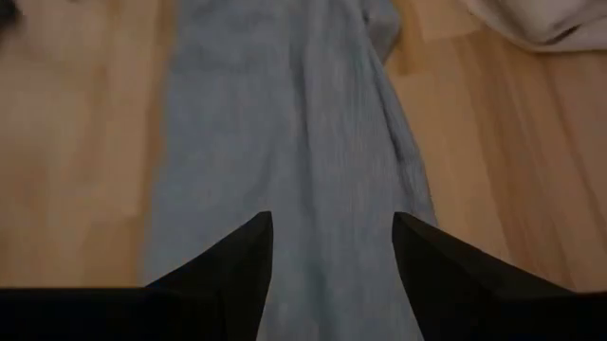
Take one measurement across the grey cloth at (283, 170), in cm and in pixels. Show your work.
Physical span ≈ 20.1 cm
Opposite edges: (160, 170), (423, 170)
Span in the image = 423 - 160 = 263 px
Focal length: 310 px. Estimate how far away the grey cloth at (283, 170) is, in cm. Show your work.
Depth = focal length × physical span / span in the image = 310 × 20.1 / 263 = 23.7 cm
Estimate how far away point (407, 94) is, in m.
0.224
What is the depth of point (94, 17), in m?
0.332
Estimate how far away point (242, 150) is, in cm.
23.8
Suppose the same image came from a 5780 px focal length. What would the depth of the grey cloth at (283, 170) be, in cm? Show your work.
Depth = focal length × physical span / span in the image = 5780 × 20.1 / 263 = 441.7 cm
